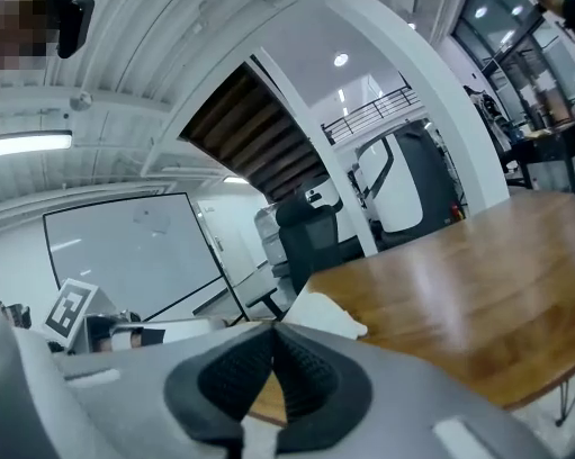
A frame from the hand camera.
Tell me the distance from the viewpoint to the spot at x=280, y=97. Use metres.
2.021 m from the camera.
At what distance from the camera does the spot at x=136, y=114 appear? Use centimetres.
Close to 123.7 cm.
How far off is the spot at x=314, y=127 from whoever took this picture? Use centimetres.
Approximately 126.3 cm.
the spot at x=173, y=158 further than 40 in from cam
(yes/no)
yes
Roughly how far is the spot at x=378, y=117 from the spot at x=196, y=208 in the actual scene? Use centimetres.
My estimate is 675.2 cm.
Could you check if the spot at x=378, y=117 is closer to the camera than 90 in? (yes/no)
no
